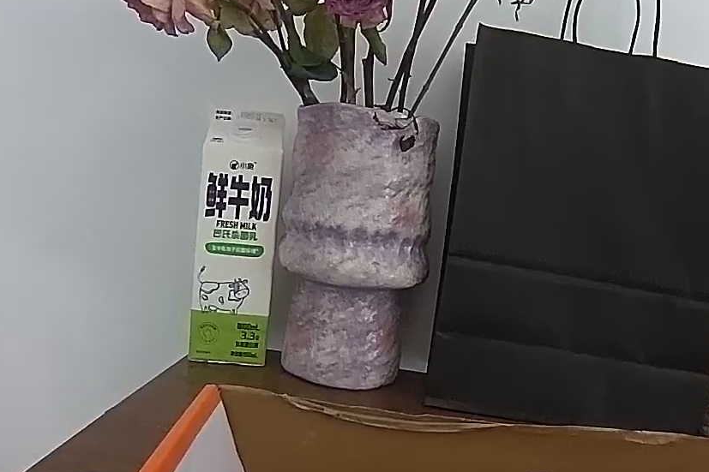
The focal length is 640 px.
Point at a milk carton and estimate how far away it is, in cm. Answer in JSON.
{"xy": [241, 164], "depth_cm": 55.1}
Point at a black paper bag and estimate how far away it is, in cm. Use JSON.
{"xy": [603, 168], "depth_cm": 48.0}
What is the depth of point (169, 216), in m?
0.675
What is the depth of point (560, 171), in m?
0.489
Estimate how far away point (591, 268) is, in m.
0.494
